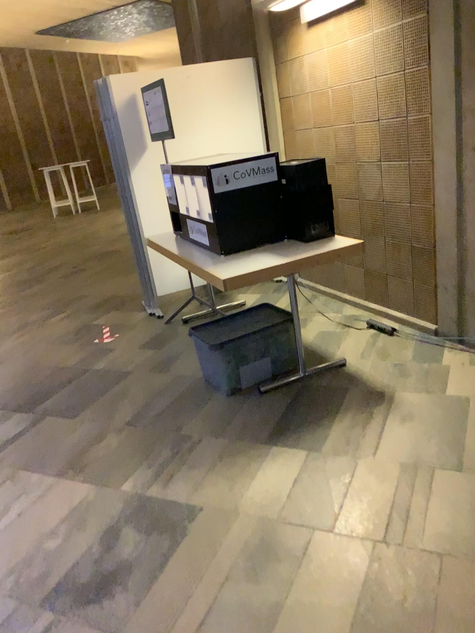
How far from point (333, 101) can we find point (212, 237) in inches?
55.3

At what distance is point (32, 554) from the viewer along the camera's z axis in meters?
2.03

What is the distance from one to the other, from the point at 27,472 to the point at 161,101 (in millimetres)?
2733

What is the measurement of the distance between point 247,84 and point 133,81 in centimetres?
97

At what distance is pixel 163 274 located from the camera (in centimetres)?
466

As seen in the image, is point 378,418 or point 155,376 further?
point 155,376

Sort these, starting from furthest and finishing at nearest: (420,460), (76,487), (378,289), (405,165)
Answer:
(378,289) → (405,165) → (76,487) → (420,460)

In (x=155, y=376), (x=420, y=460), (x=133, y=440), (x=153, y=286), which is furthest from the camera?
(x=153, y=286)

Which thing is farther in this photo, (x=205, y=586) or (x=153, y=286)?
(x=153, y=286)

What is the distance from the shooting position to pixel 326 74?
3.60m

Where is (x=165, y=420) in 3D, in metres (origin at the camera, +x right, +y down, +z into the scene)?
(-0.38, 0.60, 2.82)

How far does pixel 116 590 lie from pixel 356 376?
5.64 ft

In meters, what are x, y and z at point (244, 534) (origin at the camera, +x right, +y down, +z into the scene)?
(0.03, 0.84, 1.95)

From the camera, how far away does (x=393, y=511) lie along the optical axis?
6.35 feet

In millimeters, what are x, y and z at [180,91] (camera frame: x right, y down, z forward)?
(-457, -1787, 4289)

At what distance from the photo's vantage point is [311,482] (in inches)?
85.4

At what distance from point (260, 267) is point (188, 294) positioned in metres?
1.96

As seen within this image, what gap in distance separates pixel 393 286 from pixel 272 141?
5.69ft

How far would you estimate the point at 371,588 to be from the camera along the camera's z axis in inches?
65.0

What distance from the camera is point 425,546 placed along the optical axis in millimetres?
1772

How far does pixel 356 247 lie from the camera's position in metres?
2.92

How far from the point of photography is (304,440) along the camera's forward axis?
2.46 m
